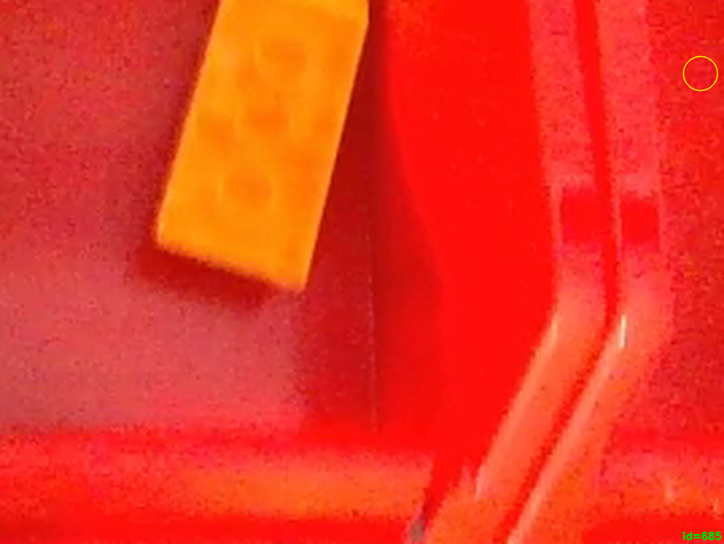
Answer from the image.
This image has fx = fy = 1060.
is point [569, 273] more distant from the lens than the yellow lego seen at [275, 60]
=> no
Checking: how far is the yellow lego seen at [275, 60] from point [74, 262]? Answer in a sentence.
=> My estimate is 61 millimetres.
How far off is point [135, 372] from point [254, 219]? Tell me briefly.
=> Roughly 42 millimetres.
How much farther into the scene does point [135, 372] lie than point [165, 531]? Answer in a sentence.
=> It's 35 millimetres farther away.
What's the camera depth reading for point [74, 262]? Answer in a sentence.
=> The depth is 222 millimetres.
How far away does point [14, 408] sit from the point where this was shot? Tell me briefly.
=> 212 millimetres from the camera.
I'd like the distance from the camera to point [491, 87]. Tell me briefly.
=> 195 millimetres from the camera.
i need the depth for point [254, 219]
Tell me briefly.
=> Approximately 214 millimetres.
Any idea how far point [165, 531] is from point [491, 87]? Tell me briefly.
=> Approximately 99 millimetres.
